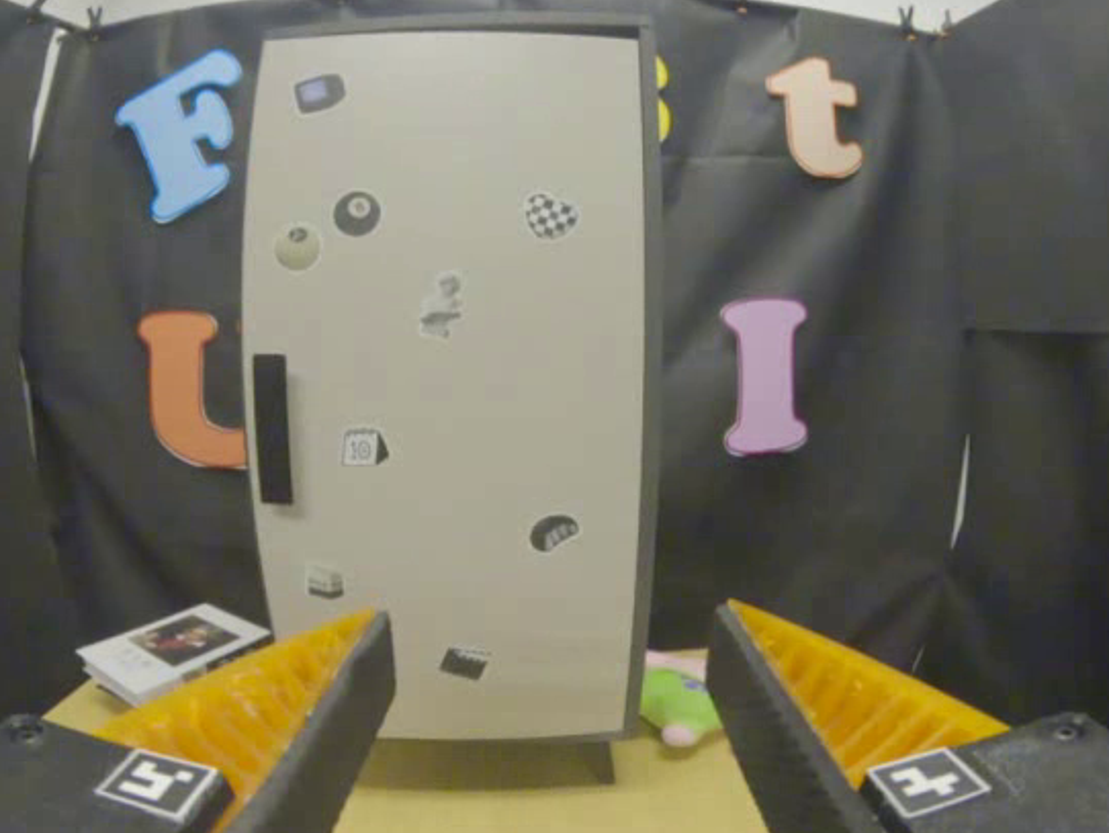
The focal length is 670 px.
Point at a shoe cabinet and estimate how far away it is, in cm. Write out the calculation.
Position in the image: (449, 383)
Edge pixels: (240, 367), (658, 381)
Size in pixels = sqrt((658 - 240)**2 + (381 - 367)**2) = 418 px
Real size ~ 39.4 cm
Distance = focal length * real size / size in pixels = 670 * 39.4 / 418 = 63.2 cm
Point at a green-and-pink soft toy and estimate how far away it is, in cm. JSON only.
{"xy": [678, 705], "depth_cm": 74.6}
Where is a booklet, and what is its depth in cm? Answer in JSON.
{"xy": [170, 651], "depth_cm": 73.3}
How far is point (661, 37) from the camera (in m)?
1.193
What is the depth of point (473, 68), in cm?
59.4
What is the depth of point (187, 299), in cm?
111.1
